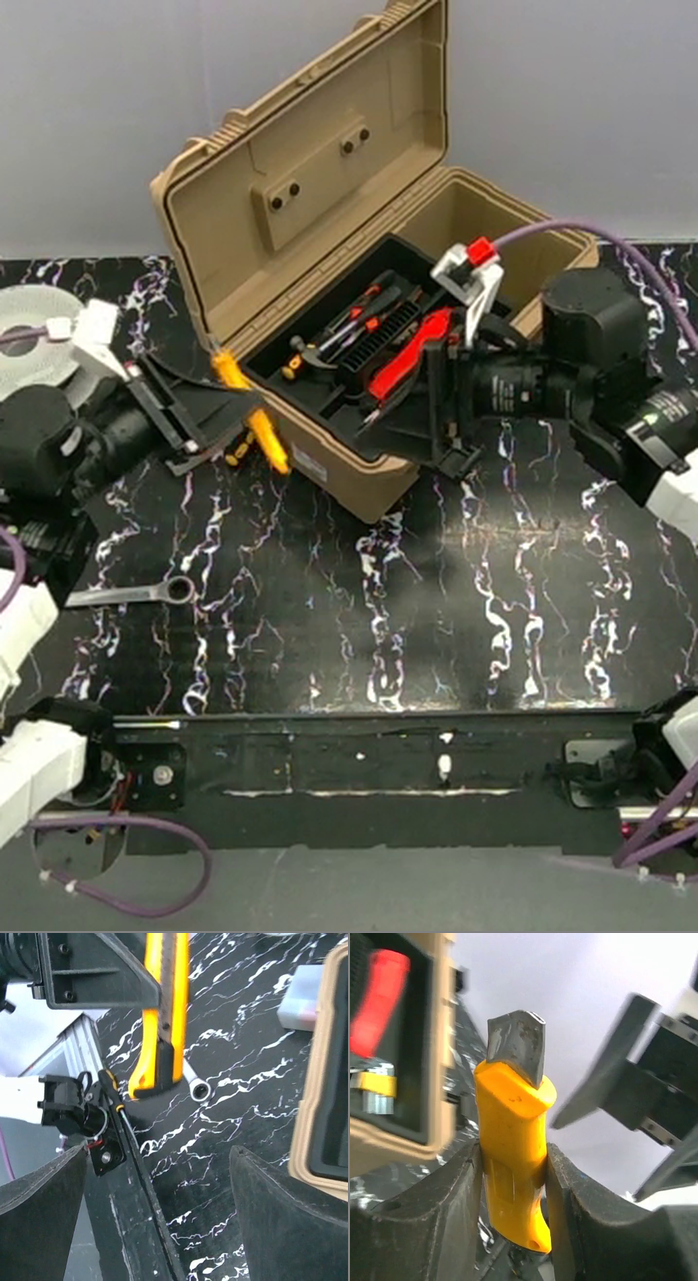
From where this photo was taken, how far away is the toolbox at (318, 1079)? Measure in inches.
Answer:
~10.4 inches.
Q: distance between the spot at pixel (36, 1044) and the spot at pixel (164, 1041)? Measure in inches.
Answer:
~27.7 inches.
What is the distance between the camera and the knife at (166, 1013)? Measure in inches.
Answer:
~7.8 inches.
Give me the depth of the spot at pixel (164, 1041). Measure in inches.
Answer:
~7.8 inches.
